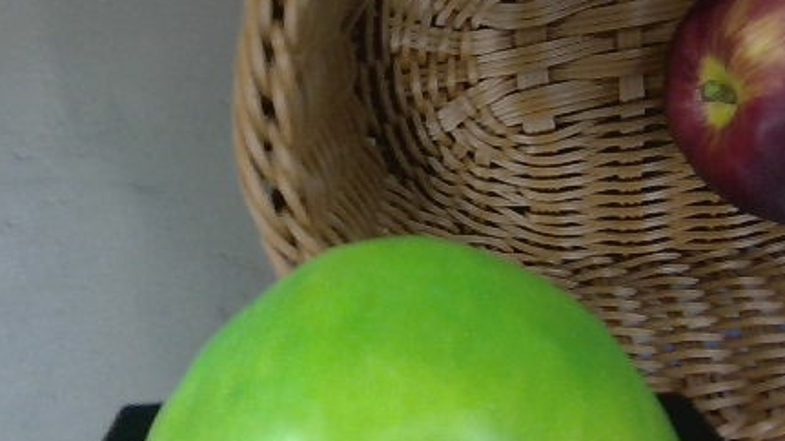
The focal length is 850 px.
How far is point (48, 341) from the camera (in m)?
0.31
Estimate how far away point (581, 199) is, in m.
0.30
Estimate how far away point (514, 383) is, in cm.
10.8
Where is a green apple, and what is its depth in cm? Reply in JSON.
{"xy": [414, 399], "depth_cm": 10.5}
